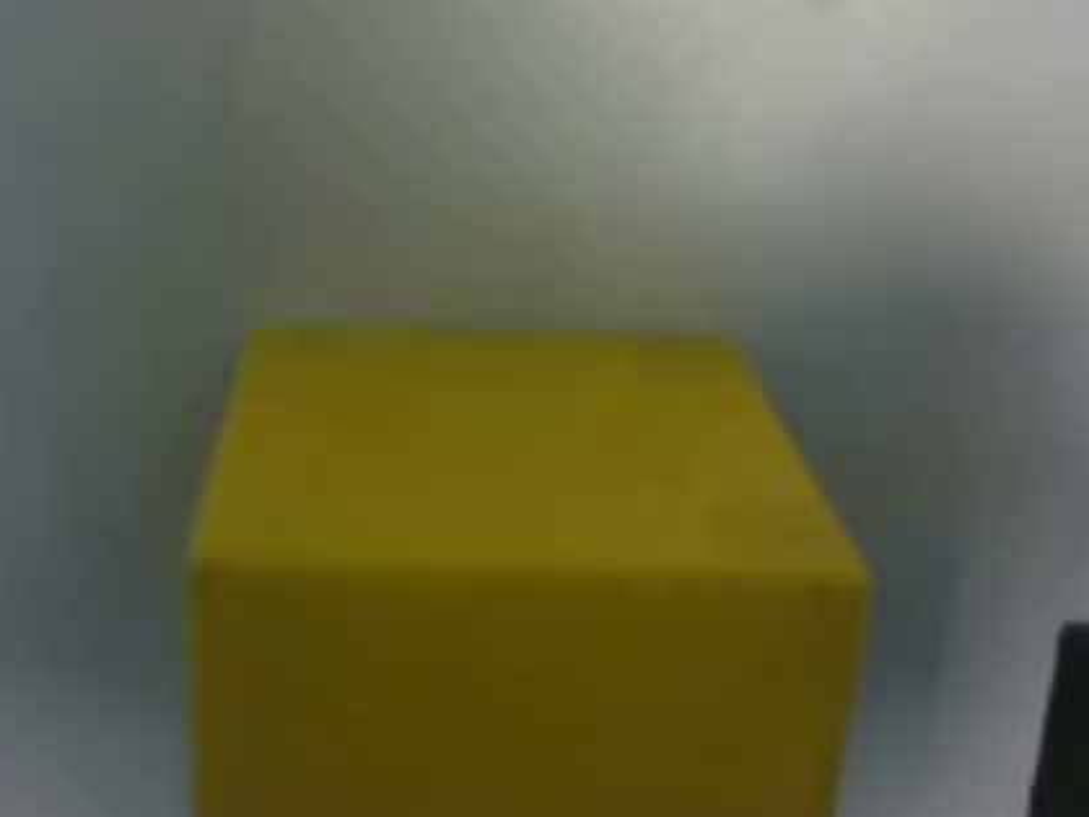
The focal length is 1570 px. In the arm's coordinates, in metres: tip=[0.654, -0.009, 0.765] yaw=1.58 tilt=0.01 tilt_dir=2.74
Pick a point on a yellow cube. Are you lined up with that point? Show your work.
Yellow cube: pixel (522, 613)
Spot straight below the gripper: (487, 680)
Gap right in the picture ~ 0.001 m
Gap up in the picture ~ 0.021 m
Picture right, in the arm's axes = (cos(yaw), sin(yaw)) = (cos(1.58), sin(1.58)) = (-0.009, 1.000)
Picture up, in the arm's axes = (-sin(yaw), cos(yaw)) = (-1.000, -0.009)
Move = gap right * picture right + gap up * picture up = 0.001 * (-0.009, 1.000) + 0.021 * (-1.000, -0.009) = (-0.021, 0.001) m
Target = tip + move = (0.654, -0.009) + (-0.021, 0.001) = (0.633, -0.008) m
Length of the move = sqrt((-0.021)**2 + 0.001**2) = 0.021 m
Lined up (within 0.02 m)? 0.021 >= 0.02, so no
